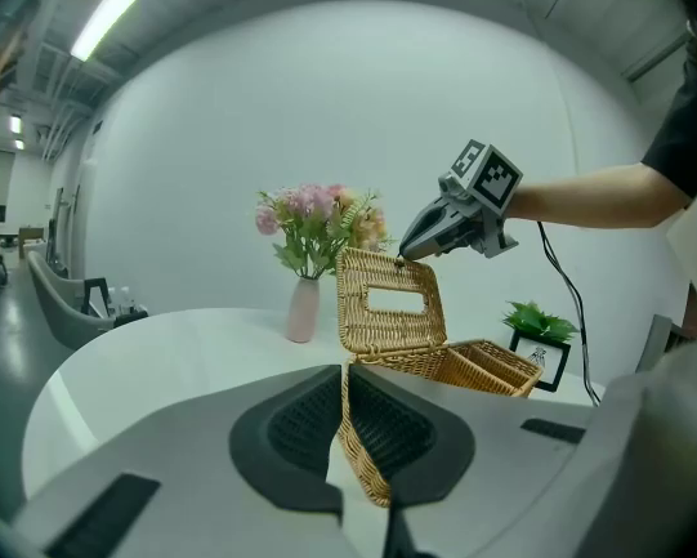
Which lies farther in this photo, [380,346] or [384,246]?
[384,246]

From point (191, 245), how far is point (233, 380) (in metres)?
0.67

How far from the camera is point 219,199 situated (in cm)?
60.3

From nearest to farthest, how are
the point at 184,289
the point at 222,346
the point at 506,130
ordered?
the point at 222,346
the point at 506,130
the point at 184,289

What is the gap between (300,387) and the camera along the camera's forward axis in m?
0.08

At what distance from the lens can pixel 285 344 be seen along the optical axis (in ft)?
1.18

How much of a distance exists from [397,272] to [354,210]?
13.4cm

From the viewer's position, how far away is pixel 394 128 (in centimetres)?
50.3

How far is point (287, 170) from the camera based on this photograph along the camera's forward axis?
1.846 feet

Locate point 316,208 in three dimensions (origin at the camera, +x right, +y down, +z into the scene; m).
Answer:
(-0.052, -0.114, 0.300)

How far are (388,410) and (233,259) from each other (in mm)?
691

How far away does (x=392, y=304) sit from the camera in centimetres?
56.2

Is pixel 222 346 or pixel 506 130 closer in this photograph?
pixel 222 346

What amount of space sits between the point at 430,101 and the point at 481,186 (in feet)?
1.84

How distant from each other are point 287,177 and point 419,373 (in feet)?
2.07

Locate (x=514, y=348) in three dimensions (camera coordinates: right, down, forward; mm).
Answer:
(394, 169, 371)

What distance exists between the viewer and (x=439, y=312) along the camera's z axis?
29.4cm

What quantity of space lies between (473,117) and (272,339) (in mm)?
867

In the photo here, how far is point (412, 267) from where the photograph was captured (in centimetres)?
29.0

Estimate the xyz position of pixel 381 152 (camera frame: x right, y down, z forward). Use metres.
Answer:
(0.102, -0.380, 0.518)

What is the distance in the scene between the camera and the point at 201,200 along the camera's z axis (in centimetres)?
61.2

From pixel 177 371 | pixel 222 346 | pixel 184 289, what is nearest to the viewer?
pixel 177 371

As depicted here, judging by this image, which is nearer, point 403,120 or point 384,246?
point 384,246
